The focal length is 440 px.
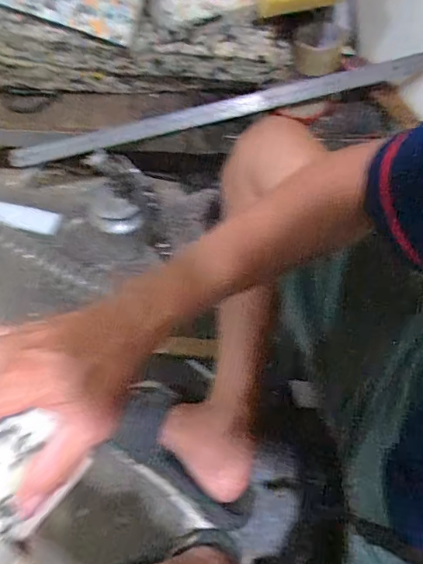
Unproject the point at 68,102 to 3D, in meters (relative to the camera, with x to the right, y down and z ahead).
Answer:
(-0.259, -0.324, 0.754)

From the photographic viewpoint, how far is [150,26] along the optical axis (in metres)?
0.638

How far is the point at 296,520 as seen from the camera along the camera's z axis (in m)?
0.624

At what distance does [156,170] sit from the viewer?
34.40 inches

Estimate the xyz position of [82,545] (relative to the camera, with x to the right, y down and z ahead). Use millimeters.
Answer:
(-168, 339, 585)

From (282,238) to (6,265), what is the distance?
59.8cm

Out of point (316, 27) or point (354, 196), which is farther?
point (316, 27)

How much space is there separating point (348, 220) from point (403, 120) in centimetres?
53.5

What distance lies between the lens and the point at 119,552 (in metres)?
0.597

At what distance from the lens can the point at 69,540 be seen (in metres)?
0.582

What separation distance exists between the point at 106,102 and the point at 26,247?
0.300 metres

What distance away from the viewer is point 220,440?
0.551 metres

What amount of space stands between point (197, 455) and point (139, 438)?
0.254 ft

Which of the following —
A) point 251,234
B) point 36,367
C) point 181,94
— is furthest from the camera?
point 181,94

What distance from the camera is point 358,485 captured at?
42.5 centimetres

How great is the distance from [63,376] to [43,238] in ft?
1.989

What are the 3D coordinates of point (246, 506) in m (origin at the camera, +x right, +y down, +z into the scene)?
(0.042, 0.277, 0.574)

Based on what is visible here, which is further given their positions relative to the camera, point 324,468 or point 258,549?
point 324,468

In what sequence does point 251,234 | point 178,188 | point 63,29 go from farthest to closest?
point 178,188, point 63,29, point 251,234

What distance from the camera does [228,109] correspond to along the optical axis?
0.702 metres

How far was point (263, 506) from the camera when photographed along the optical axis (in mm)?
629

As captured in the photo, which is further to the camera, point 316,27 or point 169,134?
point 316,27

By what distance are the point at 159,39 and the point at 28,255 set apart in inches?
16.78
